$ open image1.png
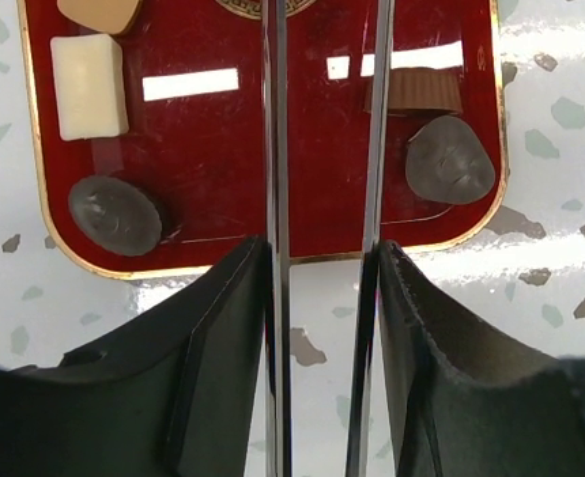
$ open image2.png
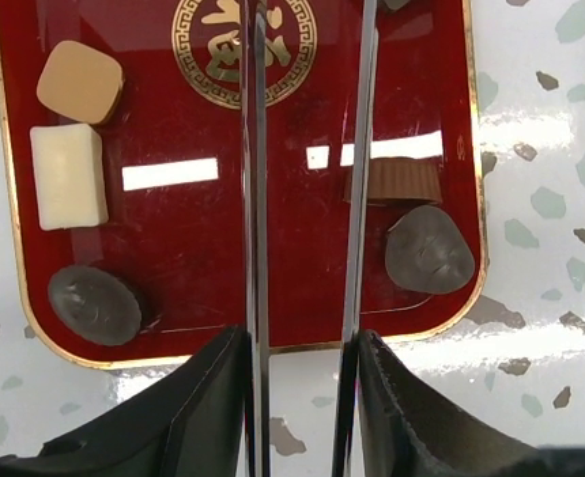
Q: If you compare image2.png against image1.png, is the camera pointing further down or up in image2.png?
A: Up
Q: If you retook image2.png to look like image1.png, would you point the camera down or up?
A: Down
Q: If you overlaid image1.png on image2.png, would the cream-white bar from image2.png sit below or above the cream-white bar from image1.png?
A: Below
